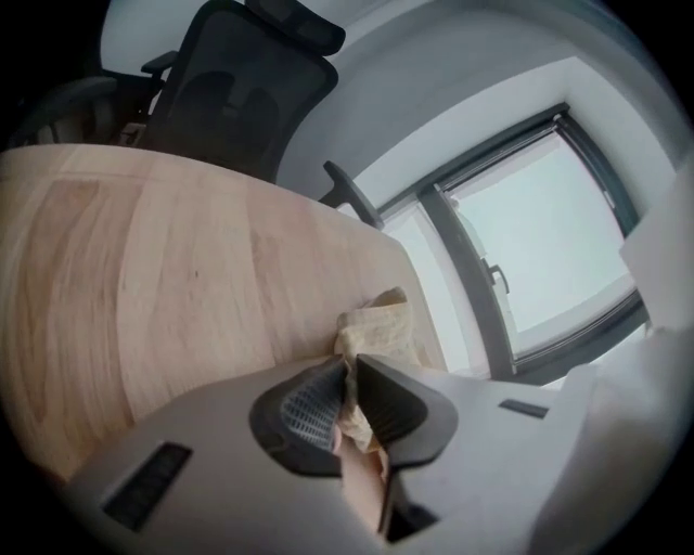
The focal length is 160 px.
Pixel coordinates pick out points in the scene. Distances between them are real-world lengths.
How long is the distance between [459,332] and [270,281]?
767mm

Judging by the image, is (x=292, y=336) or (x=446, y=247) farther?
(x=446, y=247)

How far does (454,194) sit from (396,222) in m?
0.31

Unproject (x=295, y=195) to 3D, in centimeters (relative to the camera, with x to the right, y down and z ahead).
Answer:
(-5.8, -8.8, 16.3)

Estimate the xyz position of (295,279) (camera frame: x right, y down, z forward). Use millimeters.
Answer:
(-40, 3, 121)

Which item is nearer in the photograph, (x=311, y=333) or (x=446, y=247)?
(x=311, y=333)

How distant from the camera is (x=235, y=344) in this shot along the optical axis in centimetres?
7.2

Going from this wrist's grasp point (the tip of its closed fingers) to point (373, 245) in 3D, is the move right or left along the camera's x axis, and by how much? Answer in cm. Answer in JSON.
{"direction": "right", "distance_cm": 3.4}

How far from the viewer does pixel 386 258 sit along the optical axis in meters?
0.29

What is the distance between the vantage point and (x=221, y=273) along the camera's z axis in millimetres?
80

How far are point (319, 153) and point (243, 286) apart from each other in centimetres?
76.7

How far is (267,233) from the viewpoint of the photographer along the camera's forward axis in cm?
11.7

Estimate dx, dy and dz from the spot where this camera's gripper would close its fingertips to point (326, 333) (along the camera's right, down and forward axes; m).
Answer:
(-0.025, -0.009, 0.012)

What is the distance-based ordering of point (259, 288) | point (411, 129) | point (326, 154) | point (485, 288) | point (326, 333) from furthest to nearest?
1. point (326, 154)
2. point (485, 288)
3. point (411, 129)
4. point (326, 333)
5. point (259, 288)

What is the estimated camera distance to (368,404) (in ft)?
0.29

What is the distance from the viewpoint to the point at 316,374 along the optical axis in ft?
0.27

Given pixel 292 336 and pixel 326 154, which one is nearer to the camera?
pixel 292 336

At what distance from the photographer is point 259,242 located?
4.28 inches

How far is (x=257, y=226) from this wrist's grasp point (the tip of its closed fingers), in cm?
12.0

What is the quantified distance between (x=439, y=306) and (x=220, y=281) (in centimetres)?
76.5

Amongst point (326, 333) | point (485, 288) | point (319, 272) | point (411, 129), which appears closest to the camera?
point (326, 333)

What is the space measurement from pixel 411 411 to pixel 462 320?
0.71 meters

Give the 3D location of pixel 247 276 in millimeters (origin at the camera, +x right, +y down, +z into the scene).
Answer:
(-63, 1, 93)

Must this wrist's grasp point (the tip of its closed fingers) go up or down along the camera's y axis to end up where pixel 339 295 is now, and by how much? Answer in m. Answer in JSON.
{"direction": "up", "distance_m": 0.035}

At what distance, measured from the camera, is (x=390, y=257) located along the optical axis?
1.020 feet

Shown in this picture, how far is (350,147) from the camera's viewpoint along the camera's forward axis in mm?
523

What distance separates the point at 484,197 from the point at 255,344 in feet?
2.90
